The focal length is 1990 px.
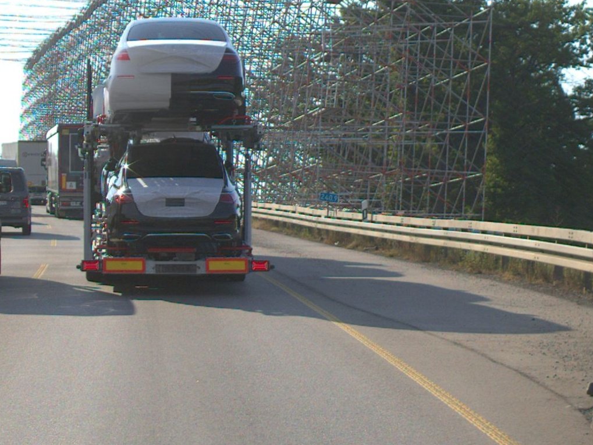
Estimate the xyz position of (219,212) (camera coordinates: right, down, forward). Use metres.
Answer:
(-1.01, -0.12, 26.21)

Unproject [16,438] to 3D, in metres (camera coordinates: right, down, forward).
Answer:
(-1.65, 1.27, 11.69)

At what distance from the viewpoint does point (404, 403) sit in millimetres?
14051

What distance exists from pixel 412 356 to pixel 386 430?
17.6 ft

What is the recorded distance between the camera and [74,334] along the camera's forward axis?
65.4 ft

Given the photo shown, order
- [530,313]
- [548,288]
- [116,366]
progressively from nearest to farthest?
[116,366] → [530,313] → [548,288]

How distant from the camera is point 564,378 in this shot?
52.2 ft

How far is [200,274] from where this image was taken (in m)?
28.2

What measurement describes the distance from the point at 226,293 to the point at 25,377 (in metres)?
11.6

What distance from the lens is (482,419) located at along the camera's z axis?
43.2 ft

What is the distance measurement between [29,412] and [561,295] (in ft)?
51.0

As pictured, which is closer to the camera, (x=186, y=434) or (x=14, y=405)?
(x=186, y=434)

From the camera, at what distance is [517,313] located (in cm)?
2378

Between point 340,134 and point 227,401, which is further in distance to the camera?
point 340,134

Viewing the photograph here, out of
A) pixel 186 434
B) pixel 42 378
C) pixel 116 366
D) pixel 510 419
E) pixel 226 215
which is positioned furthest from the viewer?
pixel 226 215

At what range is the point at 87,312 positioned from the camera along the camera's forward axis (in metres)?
23.1

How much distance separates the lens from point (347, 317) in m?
22.4

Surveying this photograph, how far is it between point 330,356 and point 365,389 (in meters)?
2.51

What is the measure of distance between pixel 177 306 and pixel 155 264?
6.54ft

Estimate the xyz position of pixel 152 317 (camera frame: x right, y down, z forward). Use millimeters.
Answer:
(-1614, 1049, 22232)

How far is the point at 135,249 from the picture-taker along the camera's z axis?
2690 centimetres

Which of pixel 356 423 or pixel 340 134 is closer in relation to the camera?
pixel 356 423

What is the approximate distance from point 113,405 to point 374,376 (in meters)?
3.03
